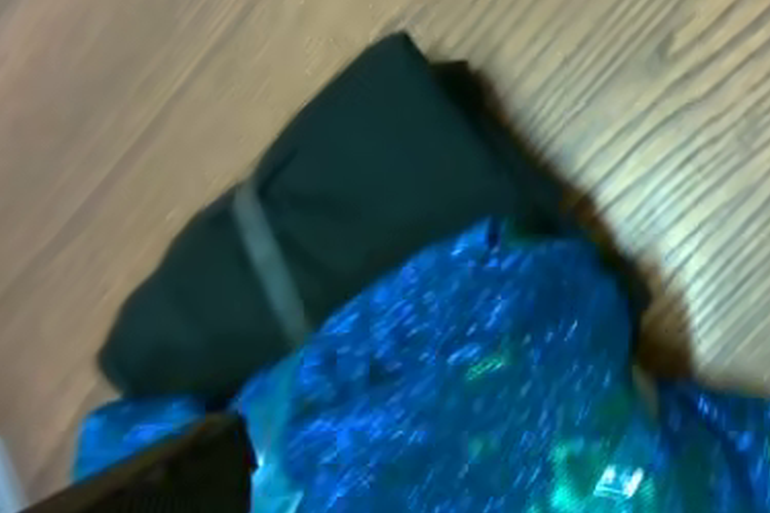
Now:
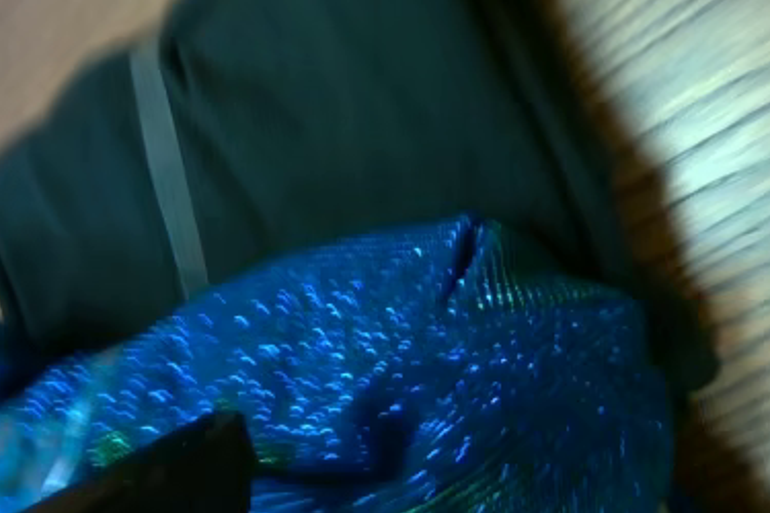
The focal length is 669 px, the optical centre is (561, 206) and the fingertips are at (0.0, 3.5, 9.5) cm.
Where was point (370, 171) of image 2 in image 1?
[420, 221]
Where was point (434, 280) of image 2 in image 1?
[471, 262]
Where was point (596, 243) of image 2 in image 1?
[560, 227]
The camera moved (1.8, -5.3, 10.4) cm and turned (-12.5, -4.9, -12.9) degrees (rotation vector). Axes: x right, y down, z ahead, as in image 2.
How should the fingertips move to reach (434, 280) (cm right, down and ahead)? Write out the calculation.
Match in image 1: (471, 262)
Lens distortion: small
Corrected for the turn = (471, 262) rotated by (12.5, 4.9, 12.9) degrees = (534, 101)
Disparity in y = 101 − 280 = -179 px
Pixels from centre = 101 − 206 = -105 px
Depth = (focal length × move down − pixels from centre × move ahead) ÷ disparity = (669 × (-5.3) − (-105) × 10.4) ÷ (-179) = (-3545.7 − (-1092)) ÷ (-179) = -2453.7 ÷ (-179) = 13.7 cm
Right of the camera = (x − centre x) × depth ÷ focal length = (434 − 561) × 13.7 ÷ 669 = -2.6 cm
Down from the camera = (y − centre y) × depth ÷ focal length = (280 − 206) × 13.7 ÷ 669 = 1.5 cm
Offset = (right, down, depth) − fingertips = (-2.6, 1.5, 13.7) − (0.0, 3.5, 9.5) = (-2.6, -2.0, 4.2) cm
Between the fingers? no
